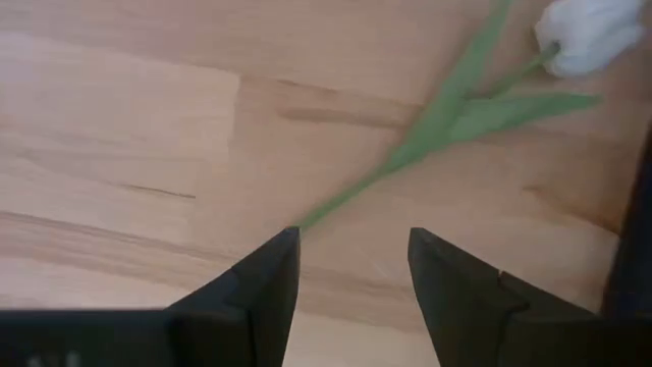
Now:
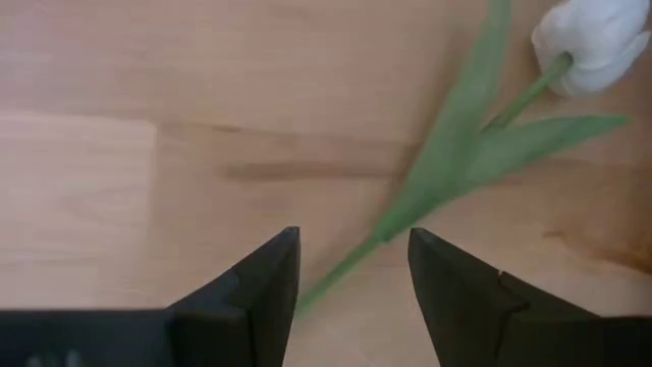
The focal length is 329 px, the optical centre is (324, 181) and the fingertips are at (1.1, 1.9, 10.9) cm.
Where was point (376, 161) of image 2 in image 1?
[390, 116]
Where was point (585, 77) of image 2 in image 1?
[565, 61]
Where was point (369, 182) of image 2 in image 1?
[382, 131]
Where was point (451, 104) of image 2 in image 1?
[452, 78]
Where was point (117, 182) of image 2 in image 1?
[210, 113]
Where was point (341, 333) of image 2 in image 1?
[348, 238]
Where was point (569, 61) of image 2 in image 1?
[558, 48]
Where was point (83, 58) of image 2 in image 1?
[195, 25]
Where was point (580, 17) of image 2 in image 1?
[567, 14]
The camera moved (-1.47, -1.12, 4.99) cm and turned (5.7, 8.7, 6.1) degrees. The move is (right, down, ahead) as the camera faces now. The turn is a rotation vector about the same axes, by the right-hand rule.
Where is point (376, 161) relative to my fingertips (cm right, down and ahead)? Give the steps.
Same point in image 1: (390, 116)
Lens distortion: small
Corrected for the turn = (390, 116) rotated by (-5.7, -8.7, -6.1) degrees = (333, 146)
Disparity in x = 333 - 376 = -43 px
Pixels from centre = 333 - 324 = 9 px
Depth = (focal length · move right - pixels from centre · move ahead) / disparity = (329 · (-1.47) - 9 · 4.99) / (-43) = (-483.63 - 44.91) / (-43) = -528.54 / (-43) = 12.3 cm
Right of the camera = (x - centre x) · depth / focal length = (376 - 324) · 12.3 / 329 = 1.9 cm
Down from the camera = (y - centre y) · depth / focal length = (161 - 181) · 12.3 / 329 = -0.7 cm
Offset = (right, down, depth) - fingertips = (1.9, -0.7, 12.3) - (1.1, 1.9, 10.9) = (0.8, -2.6, 1.4) cm
If I closed now, would that point be between the fingertips? no
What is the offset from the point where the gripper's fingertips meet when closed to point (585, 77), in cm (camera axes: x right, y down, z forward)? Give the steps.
Same point in image 1: (565, 61)
Lens distortion: small
Corrected for the turn = (565, 61) rotated by (-5.7, -8.7, -6.1) degrees = (479, 86)
Disparity in x = 479 - 585 = -106 px
Pixels from centre = 479 - 324 = 155 px
Depth = (focal length · move right - pixels from centre · move ahead) / disparity = (329 · (-1.47) - 155 · 4.99) / (-106) = (-483.63 - 773.45) / (-106) = -1257.08 / (-106) = 11.9 cm
Right of the camera ≈ 9.6 cm
Down from the camera ≈ -3.8 cm
Offset = (right, down, depth) - fingertips = (9.6, -3.8, 11.9) - (1.1, 1.9, 10.9) = (8.5, -5.7, 1.0) cm
If I closed now, would that point be between the fingertips? no
